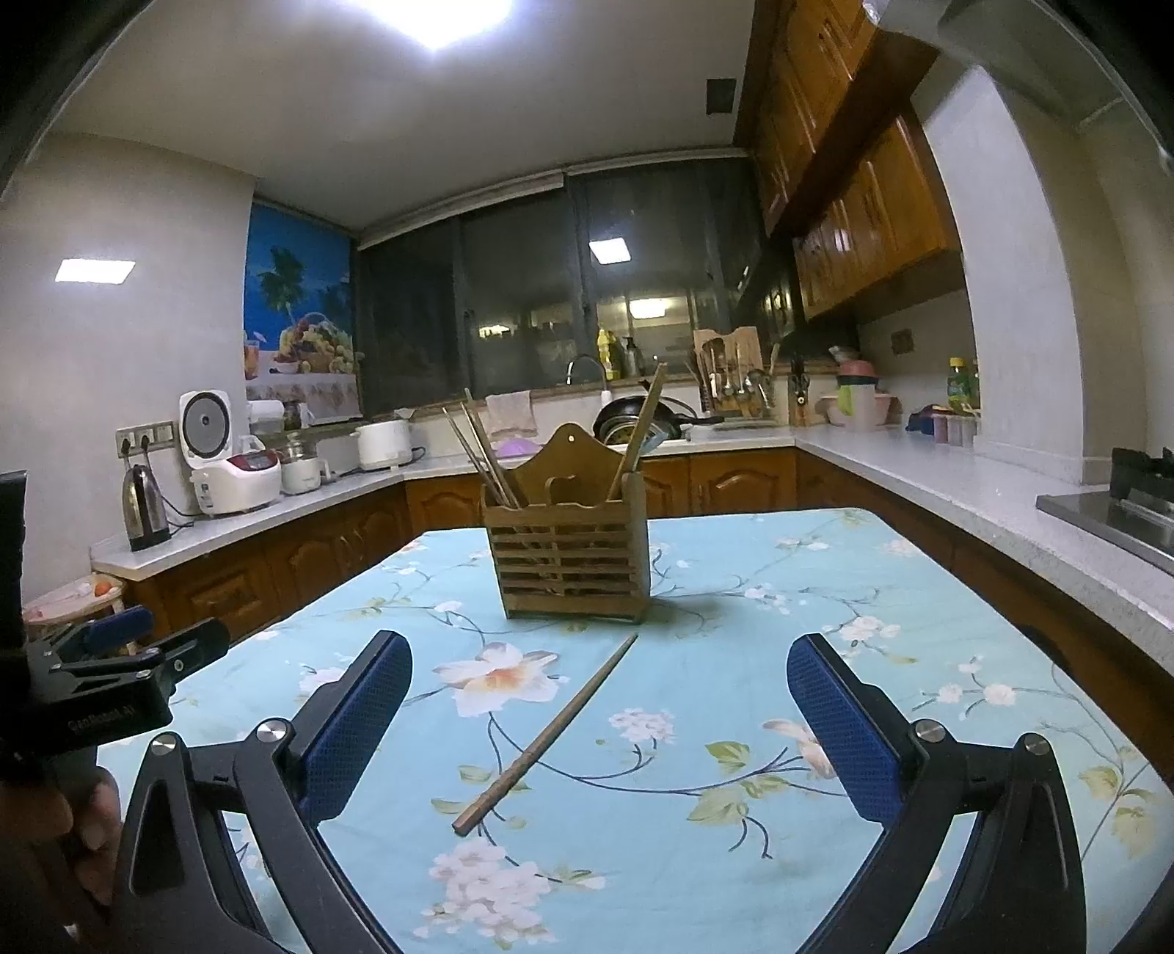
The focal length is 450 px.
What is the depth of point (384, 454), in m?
1.831
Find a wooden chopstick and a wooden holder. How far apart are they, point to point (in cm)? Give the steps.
Wooden chopstick: at (536, 750), depth ≈ 24.9 cm
Wooden holder: at (560, 558), depth ≈ 41.8 cm
Difference in the image plane ≈ 10.2 cm
Depth difference = 41.8 − 24.9 = 16.9 cm
Straight-line distance = √(difference in the image plane² + depth difference²) = √(10.2² + 16.9²) = 19.7 cm
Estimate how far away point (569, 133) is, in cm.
157.6
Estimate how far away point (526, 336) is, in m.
2.132
